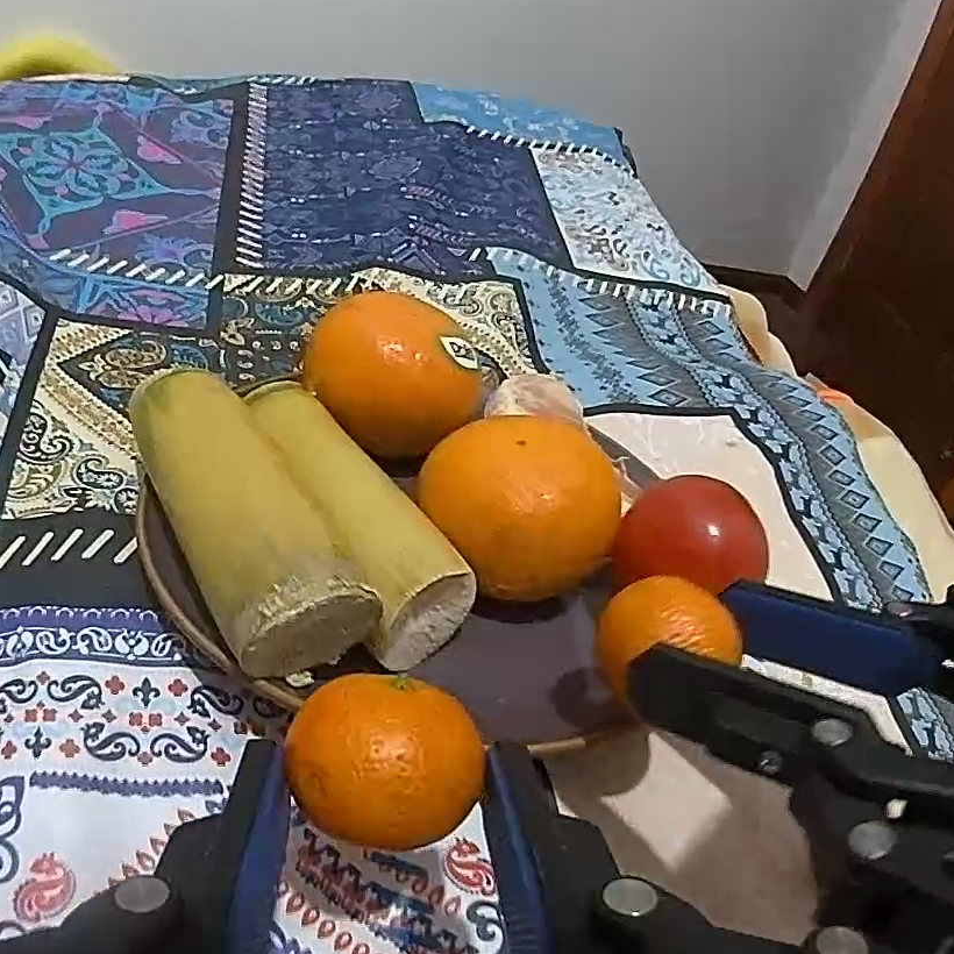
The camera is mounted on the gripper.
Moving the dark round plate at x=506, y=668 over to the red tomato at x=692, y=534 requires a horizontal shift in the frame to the right.
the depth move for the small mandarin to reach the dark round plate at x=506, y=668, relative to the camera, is farther
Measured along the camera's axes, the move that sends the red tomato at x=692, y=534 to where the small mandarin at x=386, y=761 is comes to 0.09m left, 0.04m down and 0.09m back.
